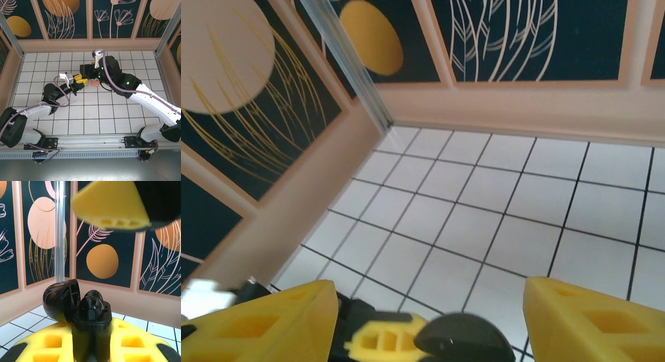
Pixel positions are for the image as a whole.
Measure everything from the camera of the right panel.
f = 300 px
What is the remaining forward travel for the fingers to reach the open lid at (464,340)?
2.0 cm along the approach axis.

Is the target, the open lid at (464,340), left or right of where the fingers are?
That's right.

